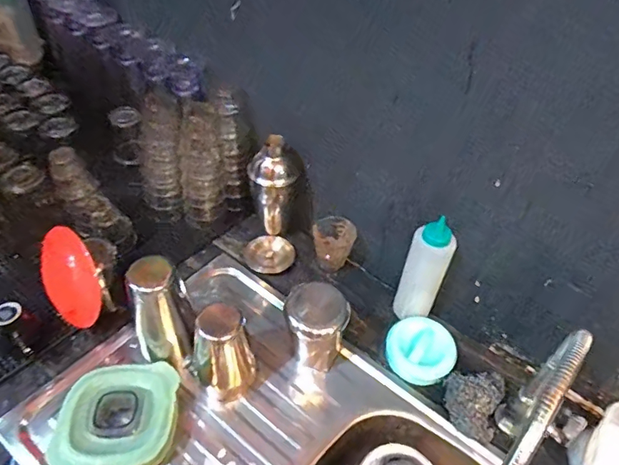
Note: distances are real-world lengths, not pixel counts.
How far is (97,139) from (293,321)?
2.458ft

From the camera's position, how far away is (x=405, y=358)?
2.274ft

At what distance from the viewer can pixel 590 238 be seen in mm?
548

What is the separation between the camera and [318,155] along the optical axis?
0.840m

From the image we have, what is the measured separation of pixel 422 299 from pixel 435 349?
82mm

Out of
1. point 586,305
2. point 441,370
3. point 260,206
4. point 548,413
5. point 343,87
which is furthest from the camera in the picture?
point 260,206

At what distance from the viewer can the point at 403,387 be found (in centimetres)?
69.4

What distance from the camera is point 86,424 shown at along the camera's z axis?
0.587 meters

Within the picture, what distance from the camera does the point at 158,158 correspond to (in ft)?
2.641

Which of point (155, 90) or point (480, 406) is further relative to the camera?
point (155, 90)

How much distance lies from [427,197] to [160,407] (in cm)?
46.0

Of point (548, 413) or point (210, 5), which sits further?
point (210, 5)

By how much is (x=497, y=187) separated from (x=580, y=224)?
106mm

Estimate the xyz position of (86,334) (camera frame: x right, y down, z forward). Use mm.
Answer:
(-332, 153, 723)

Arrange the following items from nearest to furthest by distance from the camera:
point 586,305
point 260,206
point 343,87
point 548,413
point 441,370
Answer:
1. point 548,413
2. point 586,305
3. point 441,370
4. point 343,87
5. point 260,206

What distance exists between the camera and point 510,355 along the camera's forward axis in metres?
0.720

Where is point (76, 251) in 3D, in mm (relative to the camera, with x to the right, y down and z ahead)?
(-330, 28, 692)

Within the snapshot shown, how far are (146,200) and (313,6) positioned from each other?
43.8 cm

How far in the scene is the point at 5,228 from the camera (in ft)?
2.767

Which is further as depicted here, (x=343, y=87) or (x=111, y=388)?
(x=343, y=87)

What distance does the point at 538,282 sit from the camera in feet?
2.053

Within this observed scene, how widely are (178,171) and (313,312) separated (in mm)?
364

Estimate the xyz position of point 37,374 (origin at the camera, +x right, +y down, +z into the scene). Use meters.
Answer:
(-0.374, 0.196, 0.671)
